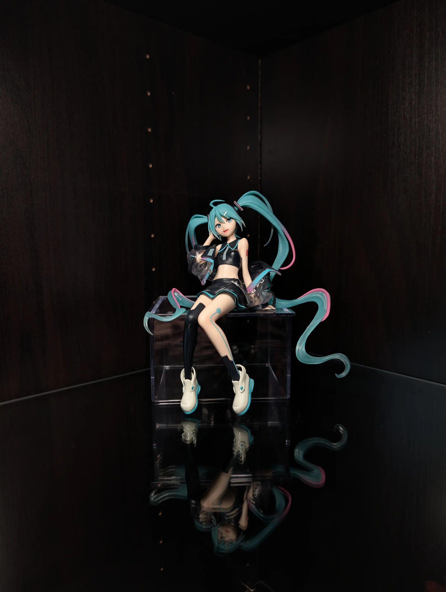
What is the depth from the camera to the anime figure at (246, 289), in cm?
31.5
